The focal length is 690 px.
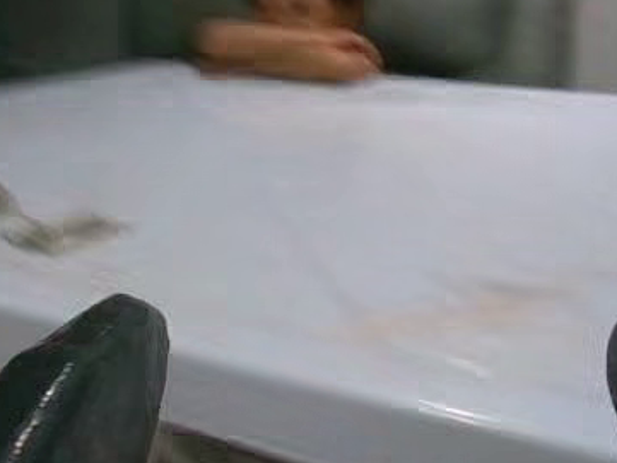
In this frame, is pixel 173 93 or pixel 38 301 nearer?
pixel 38 301

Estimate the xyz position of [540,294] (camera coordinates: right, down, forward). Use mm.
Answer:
(109, 30, 323)

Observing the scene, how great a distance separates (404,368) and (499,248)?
0.466 feet

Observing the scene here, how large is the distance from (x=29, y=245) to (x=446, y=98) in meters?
0.564

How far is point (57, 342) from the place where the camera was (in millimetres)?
79

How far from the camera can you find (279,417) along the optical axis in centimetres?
26.7

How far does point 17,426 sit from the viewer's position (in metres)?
0.064

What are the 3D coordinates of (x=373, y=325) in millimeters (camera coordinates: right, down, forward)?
(28, 41, 300)

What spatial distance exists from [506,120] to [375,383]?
0.523m

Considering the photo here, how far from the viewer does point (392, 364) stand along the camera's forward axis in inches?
10.59

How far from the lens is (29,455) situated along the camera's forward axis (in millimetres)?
62

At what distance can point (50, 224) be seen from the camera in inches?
16.21

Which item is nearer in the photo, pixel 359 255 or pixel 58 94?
pixel 359 255

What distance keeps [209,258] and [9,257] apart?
103 millimetres

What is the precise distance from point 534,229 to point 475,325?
13.3cm

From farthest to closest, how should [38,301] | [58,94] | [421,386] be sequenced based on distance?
[58,94] > [38,301] > [421,386]

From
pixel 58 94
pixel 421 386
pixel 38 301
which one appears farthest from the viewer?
pixel 58 94

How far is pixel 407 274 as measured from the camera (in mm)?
350

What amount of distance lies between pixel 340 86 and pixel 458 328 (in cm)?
66.0

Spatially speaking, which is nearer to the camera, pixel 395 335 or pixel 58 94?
pixel 395 335

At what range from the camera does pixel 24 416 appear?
66 millimetres

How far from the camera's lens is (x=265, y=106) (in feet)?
2.502

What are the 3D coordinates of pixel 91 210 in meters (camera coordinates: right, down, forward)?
(-0.133, -0.012, 0.436)
